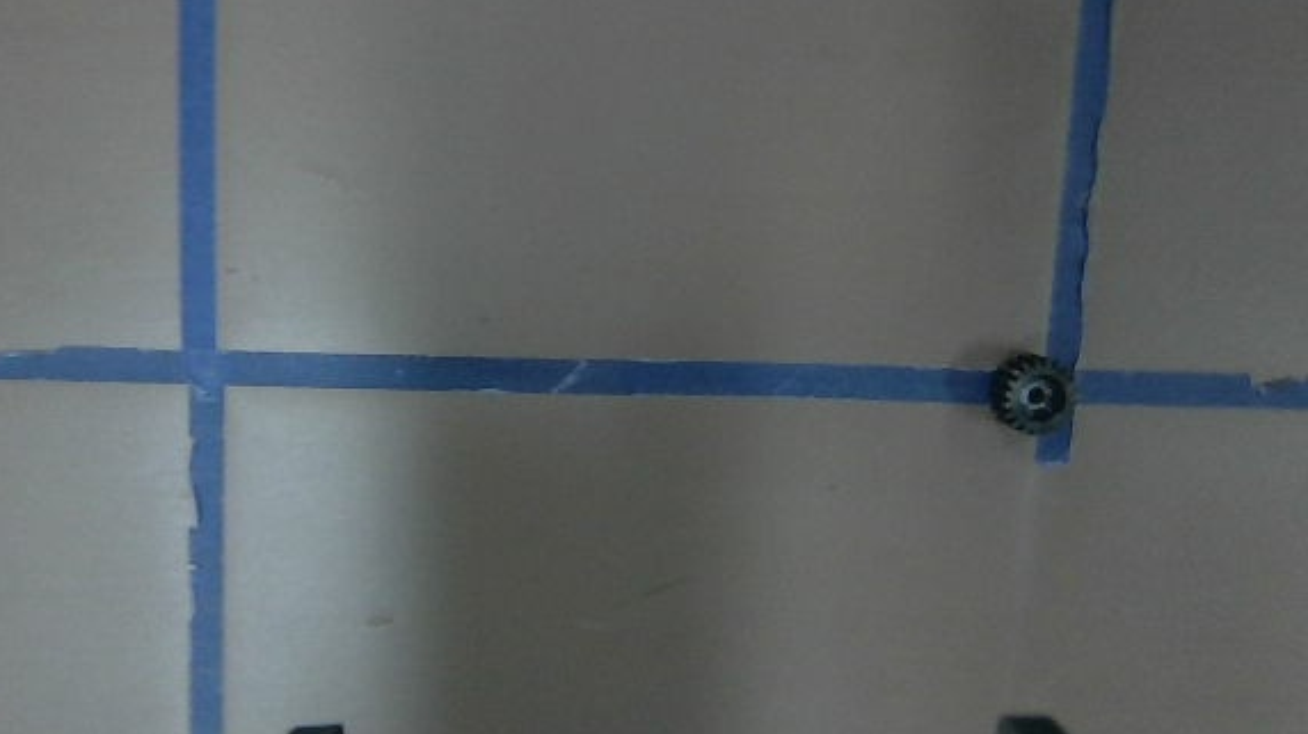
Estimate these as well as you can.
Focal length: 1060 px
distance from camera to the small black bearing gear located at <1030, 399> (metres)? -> 0.298 m, roughly.
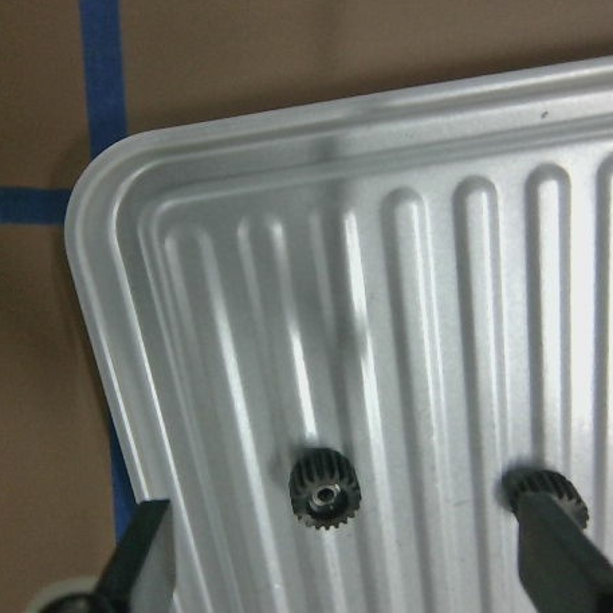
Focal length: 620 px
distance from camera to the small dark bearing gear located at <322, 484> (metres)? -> 0.187 m, roughly.
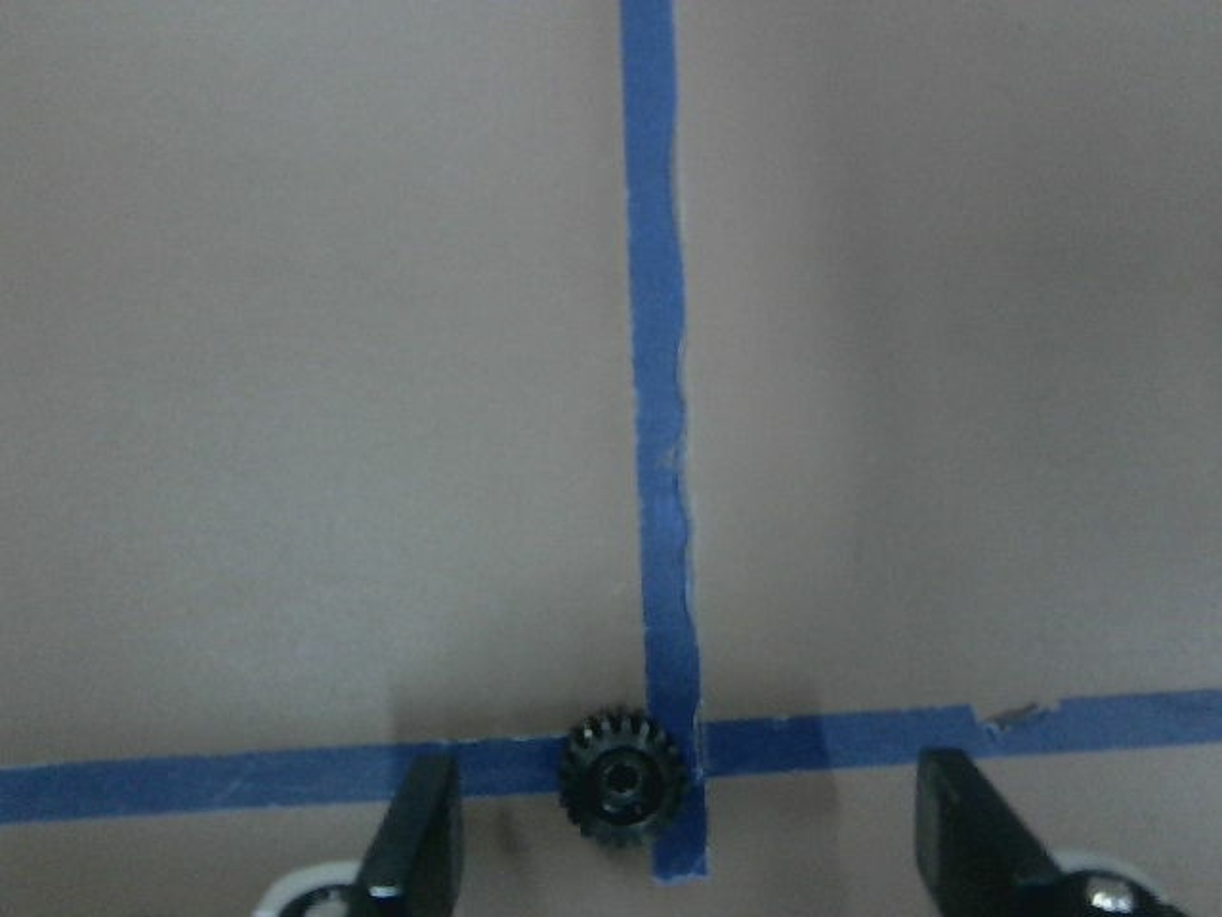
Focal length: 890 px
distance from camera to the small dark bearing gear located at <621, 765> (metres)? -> 0.153 m, roughly.
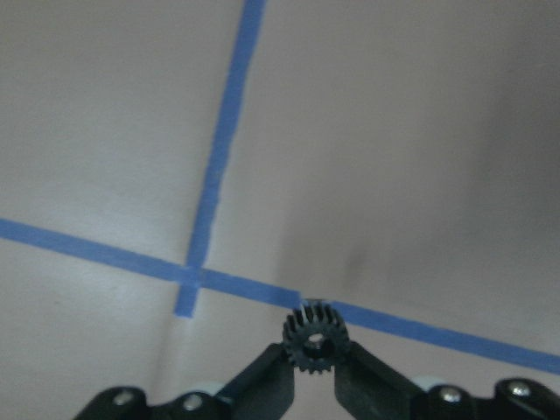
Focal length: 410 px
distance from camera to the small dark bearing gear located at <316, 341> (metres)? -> 0.134 m, roughly.
